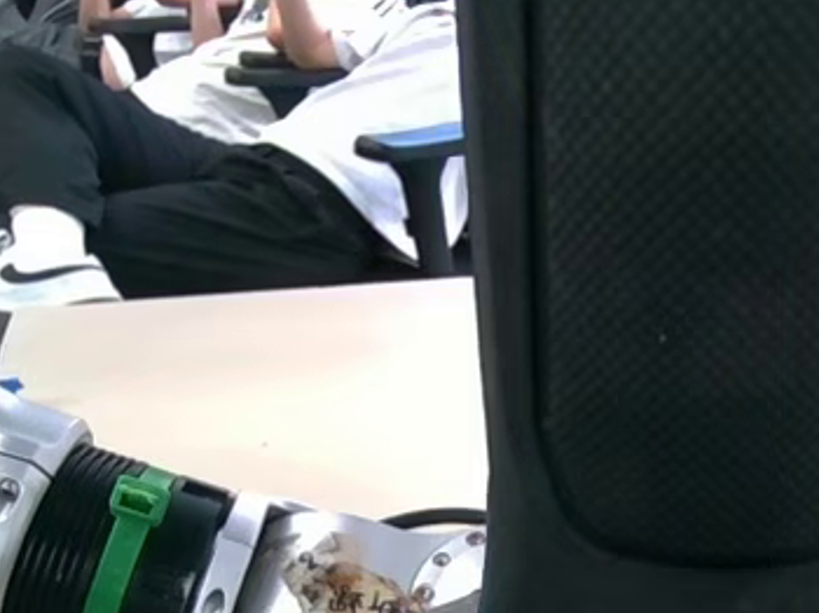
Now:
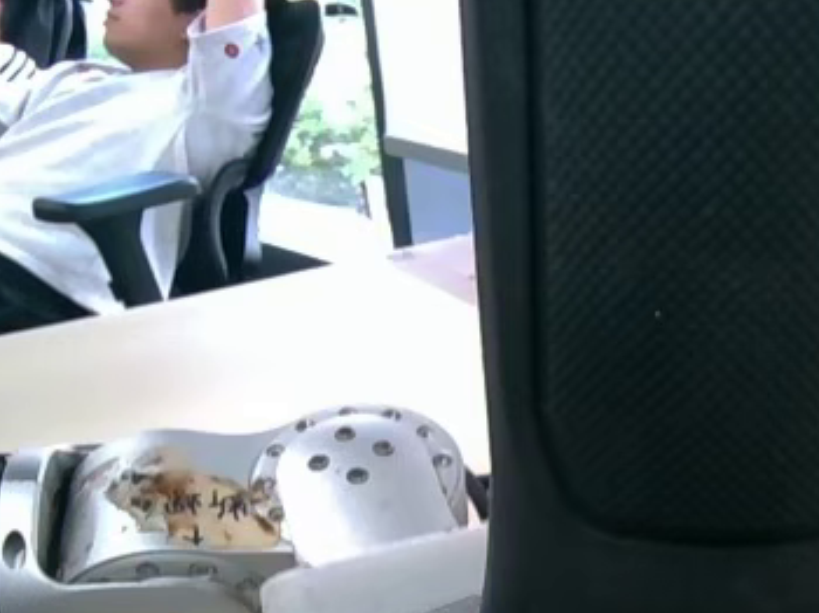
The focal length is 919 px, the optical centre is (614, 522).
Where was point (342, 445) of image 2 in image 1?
moved
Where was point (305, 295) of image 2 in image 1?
hidden
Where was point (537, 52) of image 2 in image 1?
on the gripper
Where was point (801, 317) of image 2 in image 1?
on the gripper
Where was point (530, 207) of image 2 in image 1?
on the gripper
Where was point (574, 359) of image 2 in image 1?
on the gripper
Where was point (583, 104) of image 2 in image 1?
on the gripper
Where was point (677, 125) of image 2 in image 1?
on the gripper
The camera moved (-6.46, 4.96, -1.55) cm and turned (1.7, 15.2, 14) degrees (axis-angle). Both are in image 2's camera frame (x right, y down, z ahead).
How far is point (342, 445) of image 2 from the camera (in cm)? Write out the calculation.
Match in image 1: it moved, so can't triangulate
Estimated depth ≈ 23.4 cm
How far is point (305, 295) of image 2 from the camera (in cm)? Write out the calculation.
Match in image 1: hidden, so can't triangulate
Estimated depth ≈ 64.3 cm
